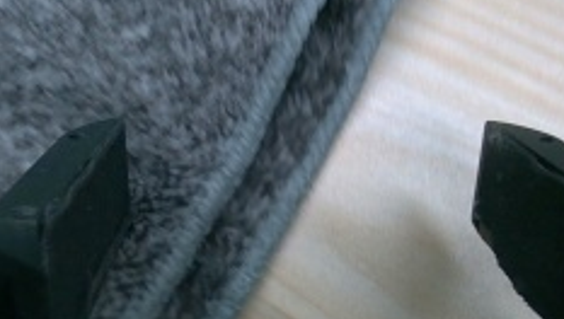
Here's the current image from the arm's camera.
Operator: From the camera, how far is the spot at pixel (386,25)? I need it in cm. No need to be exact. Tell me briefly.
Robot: About 12 cm.
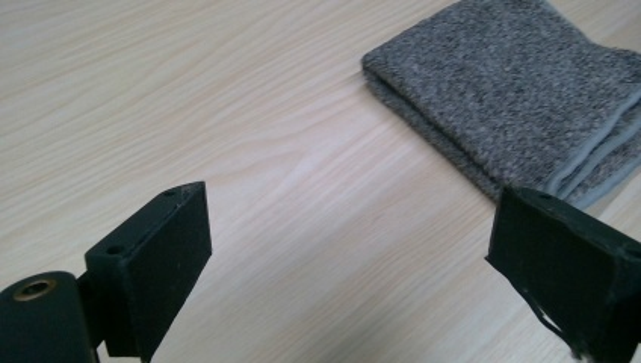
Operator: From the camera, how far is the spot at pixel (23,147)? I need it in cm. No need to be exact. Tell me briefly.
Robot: About 20 cm.
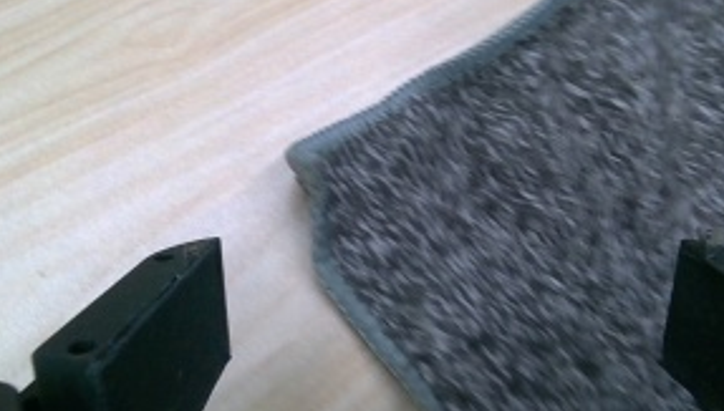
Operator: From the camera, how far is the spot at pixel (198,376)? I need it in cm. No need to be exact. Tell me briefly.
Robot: About 9 cm.
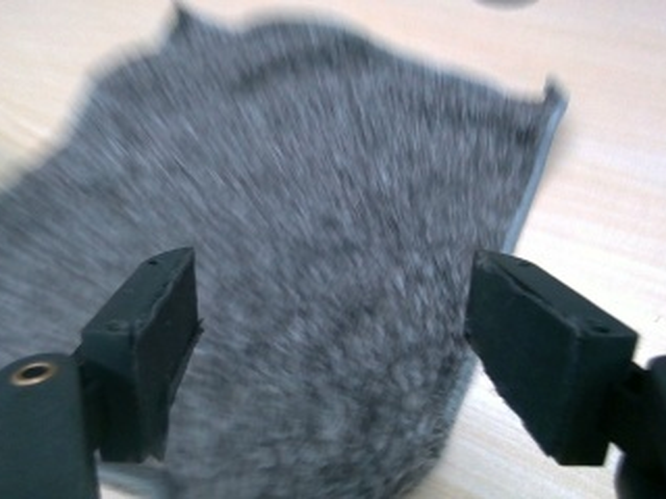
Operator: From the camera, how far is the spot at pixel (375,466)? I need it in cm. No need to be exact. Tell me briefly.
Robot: About 16 cm.
